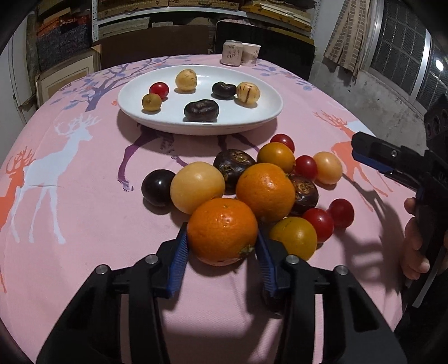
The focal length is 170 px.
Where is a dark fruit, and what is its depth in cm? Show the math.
Location: (156, 185)
Opposite edges: (154, 205), (159, 169)
Size in the image = √((159 − 154)² + (205 − 169)²) = 36 px
Physical size ≈ 2.9 cm
Depth = focal length × physical size / size in the image = 170 × 2.9 / 36 = 13.7 cm
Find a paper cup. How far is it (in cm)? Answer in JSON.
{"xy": [251, 51], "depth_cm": 44.0}
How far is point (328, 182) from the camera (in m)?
0.170
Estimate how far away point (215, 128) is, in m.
0.164
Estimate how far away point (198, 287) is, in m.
0.103
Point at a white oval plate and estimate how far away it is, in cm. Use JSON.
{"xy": [171, 123], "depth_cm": 15.3}
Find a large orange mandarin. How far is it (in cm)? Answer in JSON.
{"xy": [223, 228], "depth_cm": 9.3}
